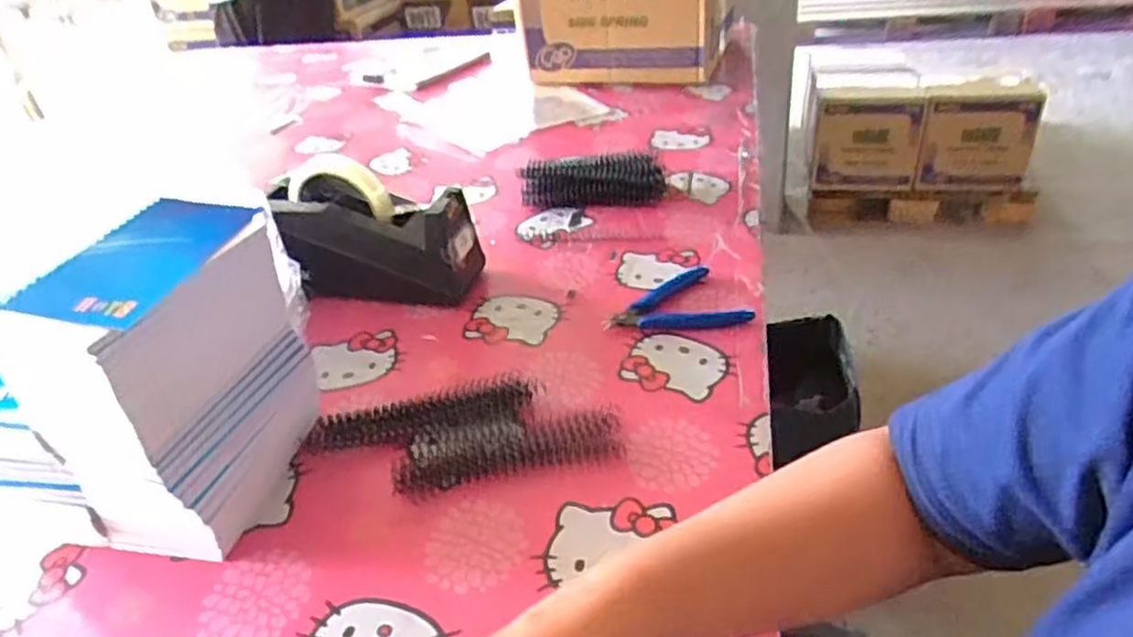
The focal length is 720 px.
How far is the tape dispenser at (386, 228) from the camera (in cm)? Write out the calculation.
Edge pixels: (275, 221), (479, 238)
True size across the line of sight ~ 18.9 cm
Size in the image = sqrt((479 - 275)**2 + (238 - 221)**2) = 205 px
Distance from the camera = focal length * true size / size in the image = 720 * 18.9 / 205 = 66.4 cm
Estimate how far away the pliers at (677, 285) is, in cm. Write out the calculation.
Edge pixels: (611, 318), (755, 317)
True size across the line of sight ~ 12.8 cm
Size in the image = sqrt((755 - 611)**2 + (318 - 317)**2) = 144 px
Distance from the camera = focal length * true size / size in the image = 720 * 12.8 / 144 = 64.0 cm
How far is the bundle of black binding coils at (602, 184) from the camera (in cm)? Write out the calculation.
Edge pixels: (522, 189), (665, 175)
True size across the line of sight ~ 16.0 cm
Size in the image = sqrt((665 - 522)**2 + (189 - 175)**2) = 144 px
Distance from the camera = focal length * true size / size in the image = 720 * 16.0 / 144 = 80.0 cm
